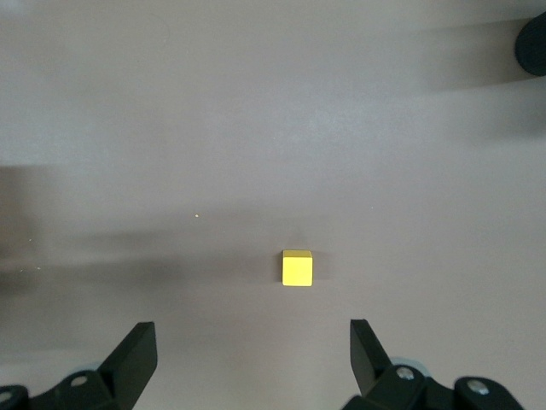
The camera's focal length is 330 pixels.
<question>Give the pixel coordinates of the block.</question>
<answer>(x=297, y=268)</answer>
